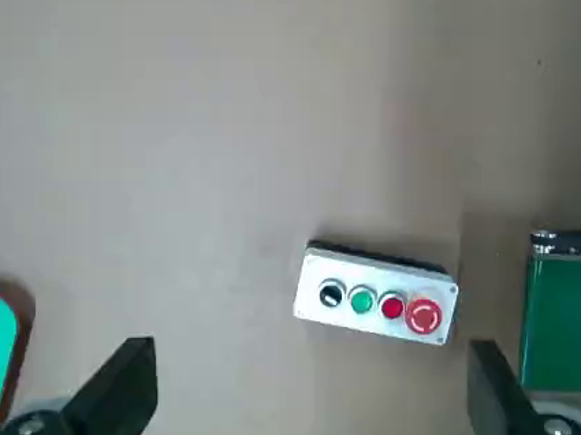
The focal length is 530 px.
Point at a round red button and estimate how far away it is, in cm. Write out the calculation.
Position in the image: (421, 312)
Edge pixels: (423, 298), (423, 334)
Span in the image = 334 − 298 = 36 px
True span ≈ 3.7 cm
Distance from the camera = focal length × true span ÷ span in the image = 530 × 3.7 ÷ 36 = 54.5 cm
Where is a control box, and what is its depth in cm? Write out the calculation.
Position in the image: (367, 292)
Edge pixels: (300, 278), (454, 310)
Span in the image = √((454 − 300)² + (310 − 278)²) = 157 px
True span ≈ 17.0 cm
Distance from the camera = focal length × true span ÷ span in the image = 530 × 17.0 ÷ 157 = 57.4 cm
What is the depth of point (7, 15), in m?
0.589
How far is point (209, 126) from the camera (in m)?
0.609
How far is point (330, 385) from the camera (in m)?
0.650
